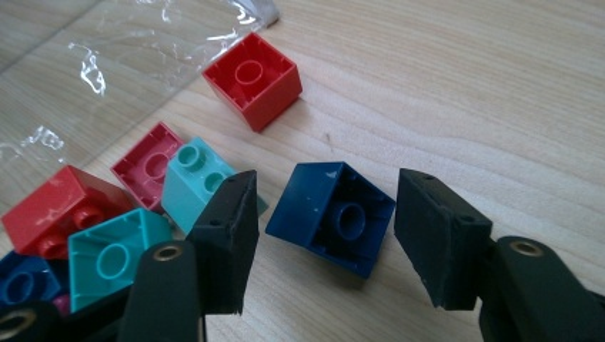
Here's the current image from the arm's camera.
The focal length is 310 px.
> So how far away from us is the point at (407, 281) in this picture? [cm] Number only.
11.6
> Need depth of the lone red brick located at (251, 80) from the camera. [cm] Number only.
14.4
> How far would I have to move to get from the dark blue brick located at (331, 214) to the lone red brick located at (251, 80) in a straight line? [cm] Number only.
7.7
